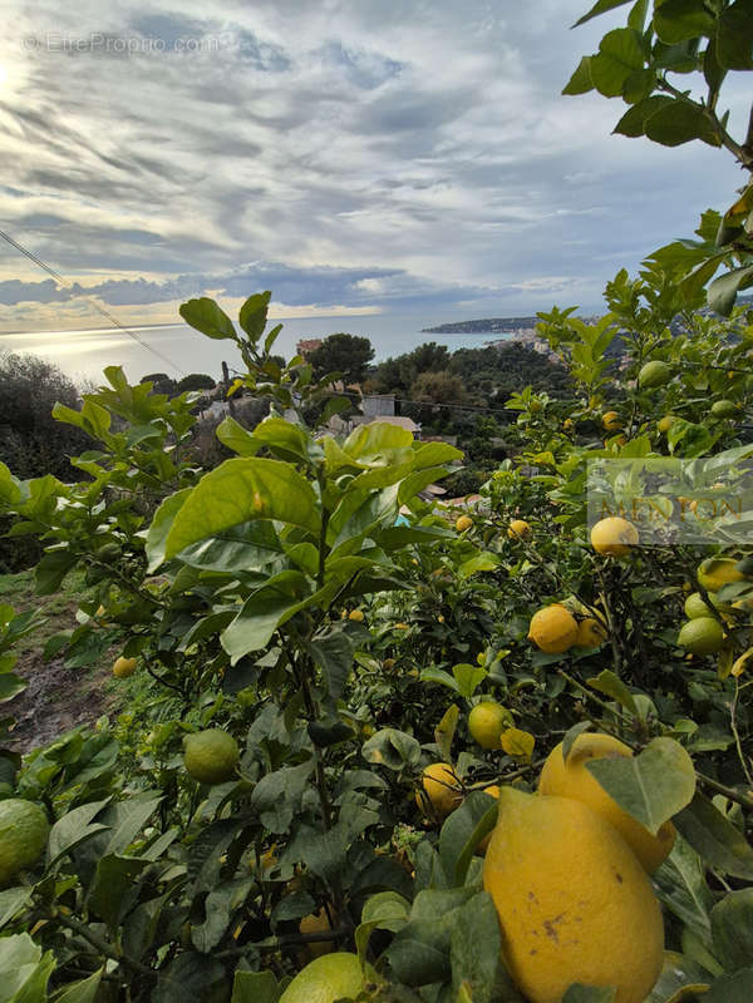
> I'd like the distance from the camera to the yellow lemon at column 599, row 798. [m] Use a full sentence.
Relative to the camera, the yellow lemon at column 599, row 798 sits at a depth of 0.261 meters.
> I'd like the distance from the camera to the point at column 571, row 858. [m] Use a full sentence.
Relative to the camera, the point at column 571, row 858 sits at a depth of 0.236 meters.
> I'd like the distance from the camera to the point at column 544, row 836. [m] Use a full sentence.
Relative to the camera, the point at column 544, row 836 sits at a depth of 0.243 meters.
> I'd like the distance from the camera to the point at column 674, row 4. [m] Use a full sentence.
Relative to the camera, the point at column 674, row 4 sits at a depth of 0.376 meters.
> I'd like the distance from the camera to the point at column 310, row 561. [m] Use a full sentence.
Relative to the camera, the point at column 310, row 561 sits at a depth of 0.322 meters.
